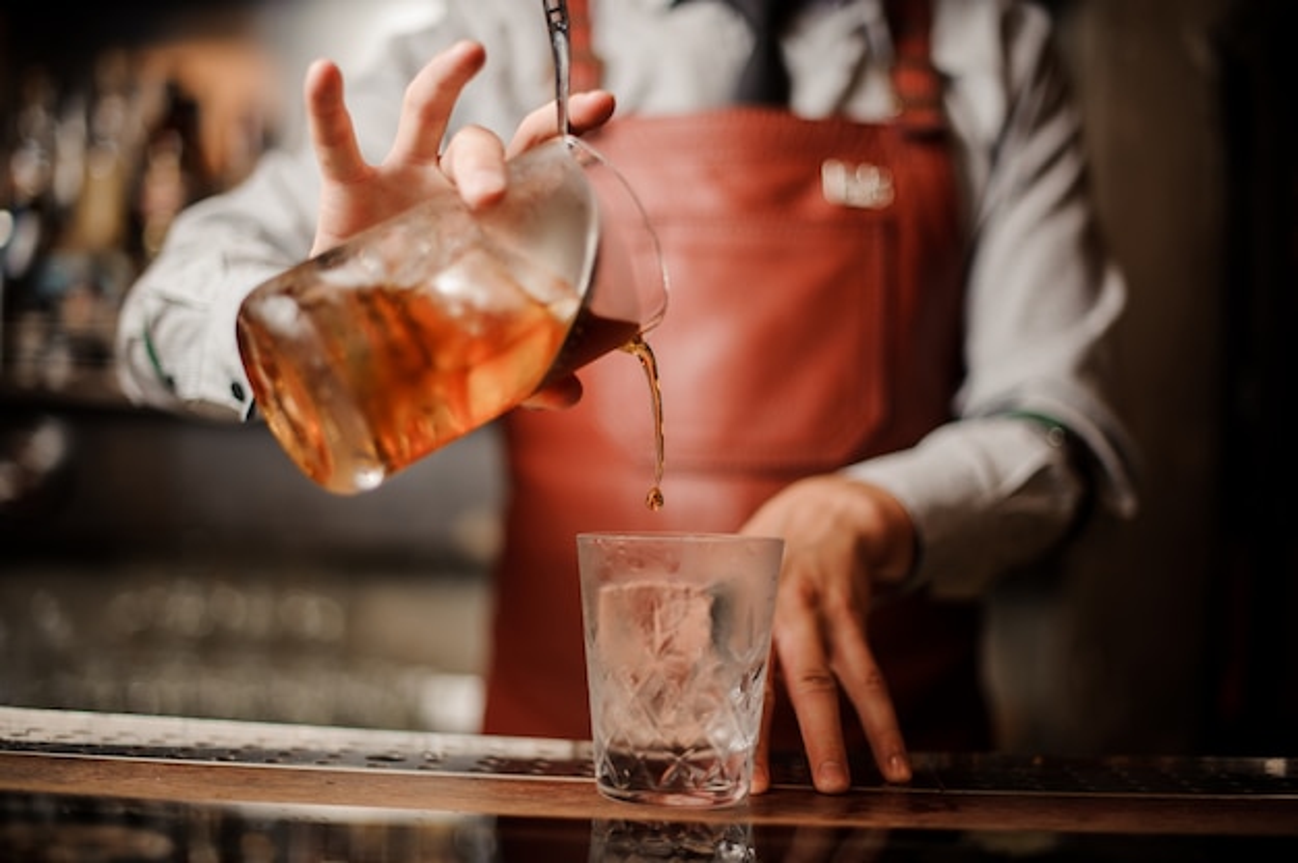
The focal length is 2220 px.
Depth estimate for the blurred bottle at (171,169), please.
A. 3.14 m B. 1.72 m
B
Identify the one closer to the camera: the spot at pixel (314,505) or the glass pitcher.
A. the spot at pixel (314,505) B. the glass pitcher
B
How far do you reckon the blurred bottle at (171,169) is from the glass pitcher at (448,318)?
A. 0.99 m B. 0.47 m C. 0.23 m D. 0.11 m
A
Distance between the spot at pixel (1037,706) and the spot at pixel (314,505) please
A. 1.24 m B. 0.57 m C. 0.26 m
B
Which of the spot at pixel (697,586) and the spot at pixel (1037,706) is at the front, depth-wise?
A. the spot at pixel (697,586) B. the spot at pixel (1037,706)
A
